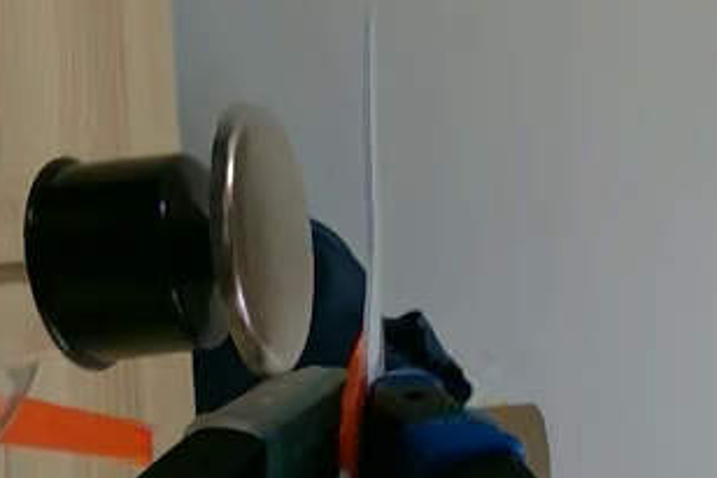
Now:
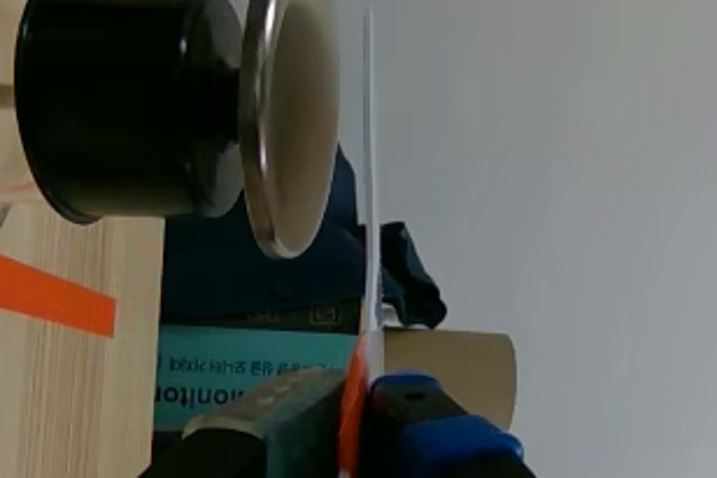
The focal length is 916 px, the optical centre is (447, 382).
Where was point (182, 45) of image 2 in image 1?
[162, 206]
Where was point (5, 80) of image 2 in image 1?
[19, 258]
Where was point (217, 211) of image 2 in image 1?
[213, 342]
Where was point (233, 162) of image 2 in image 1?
[218, 298]
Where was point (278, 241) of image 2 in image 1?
[268, 356]
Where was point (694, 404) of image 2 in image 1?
out of view
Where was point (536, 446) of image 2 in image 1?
out of view
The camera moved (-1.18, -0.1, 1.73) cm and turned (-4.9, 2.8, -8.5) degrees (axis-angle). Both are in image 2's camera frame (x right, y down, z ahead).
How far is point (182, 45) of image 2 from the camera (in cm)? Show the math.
In image 1: (162, 206)
Lens distortion: small
With the camera's turn undone = (162, 206) rotated by (4.9, -2.8, 8.5) degrees = (142, 74)
Disparity in x = 142 − 182 = -40 px
Pixels from centre = 142 − 447 = -305 px
Depth = (focal length × move right − pixels from centre × move ahead) ÷ disparity = (916 × (-1.18) − (-305) × 1.73) ÷ (-40) = (-1080.88 − (-527.65)) ÷ (-40) = -553.23 ÷ (-40) = 13.8 cm
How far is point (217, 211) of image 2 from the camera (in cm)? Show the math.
In image 1: (213, 342)
Lens distortion: small
With the camera's turn undone = (213, 342) rotated by (4.9, -2.8, 8.5) degrees = (177, 224)
Disparity in x = 177 − 217 = -40 px
Pixels from centre = 177 − 447 = -270 px
Depth = (focal length × move right − pixels from centre × move ahead) ÷ disparity = (916 × (-1.18) − (-270) × 1.73) ÷ (-40) = (-1080.88 − (-467.1)) ÷ (-40) = -613.78 ÷ (-40) = 15.3 cm
